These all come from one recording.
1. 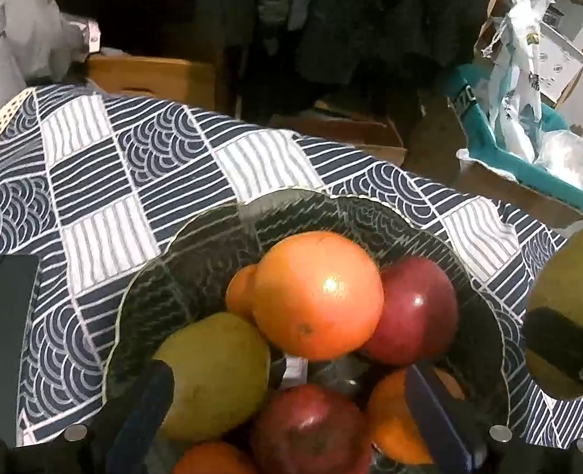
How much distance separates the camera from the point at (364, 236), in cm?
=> 24.5 cm
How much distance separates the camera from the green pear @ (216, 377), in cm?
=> 14.9 cm
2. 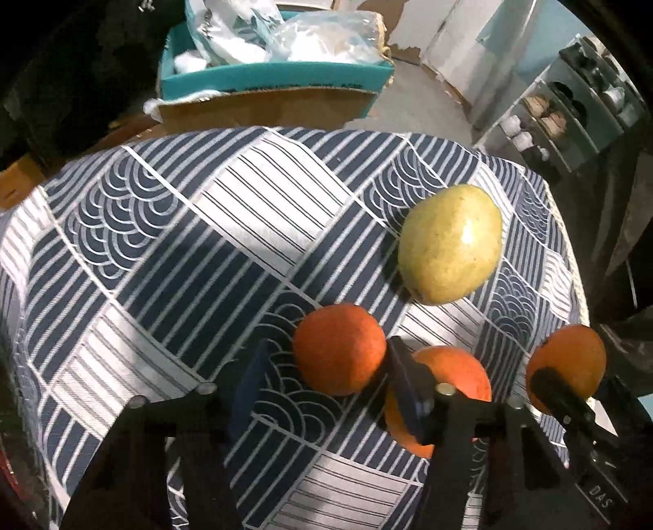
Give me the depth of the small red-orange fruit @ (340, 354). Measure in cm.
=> 10.1 cm
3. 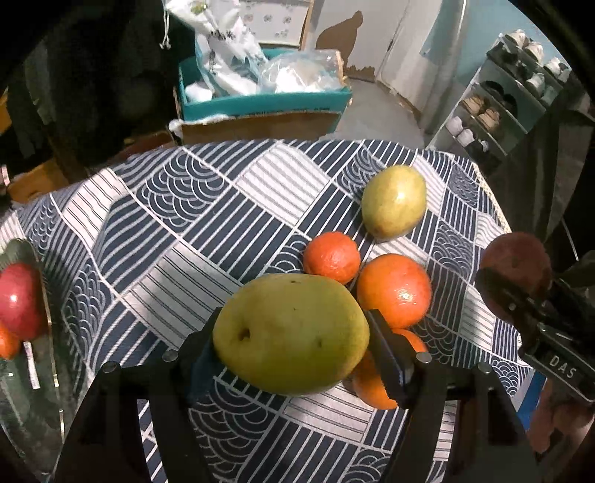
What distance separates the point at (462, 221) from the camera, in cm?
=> 27.7 cm
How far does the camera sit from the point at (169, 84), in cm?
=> 35.4 cm
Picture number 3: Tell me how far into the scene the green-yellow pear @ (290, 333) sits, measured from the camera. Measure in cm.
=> 7.3 cm
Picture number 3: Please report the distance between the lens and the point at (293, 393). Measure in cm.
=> 7.4 cm
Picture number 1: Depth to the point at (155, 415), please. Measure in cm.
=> 8.5 cm
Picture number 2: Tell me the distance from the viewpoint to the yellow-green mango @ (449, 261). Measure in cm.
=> 11.7 cm
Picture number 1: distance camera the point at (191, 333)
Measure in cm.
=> 16.5 cm
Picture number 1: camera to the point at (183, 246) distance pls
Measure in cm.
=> 22.8 cm
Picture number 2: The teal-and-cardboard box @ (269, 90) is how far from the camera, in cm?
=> 26.2 cm
